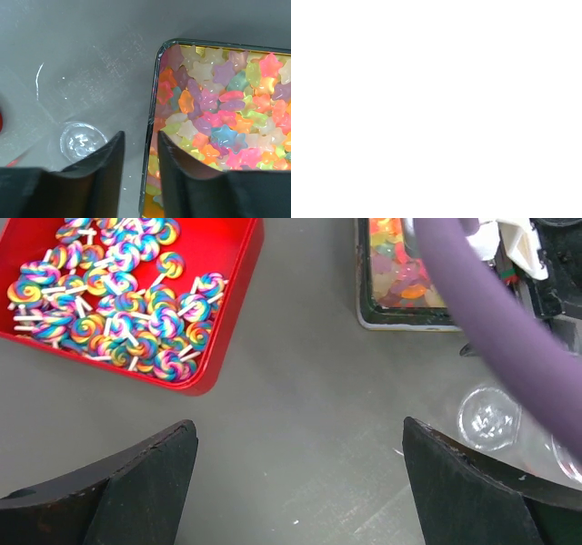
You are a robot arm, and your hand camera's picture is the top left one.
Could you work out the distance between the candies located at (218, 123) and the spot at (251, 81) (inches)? 1.9
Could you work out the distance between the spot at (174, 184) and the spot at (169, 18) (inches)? 5.4
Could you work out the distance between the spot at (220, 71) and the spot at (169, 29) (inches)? 2.3
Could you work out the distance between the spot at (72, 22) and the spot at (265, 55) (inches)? 6.8
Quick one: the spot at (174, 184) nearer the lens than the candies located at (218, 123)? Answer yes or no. Yes.
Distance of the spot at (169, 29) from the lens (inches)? 6.2
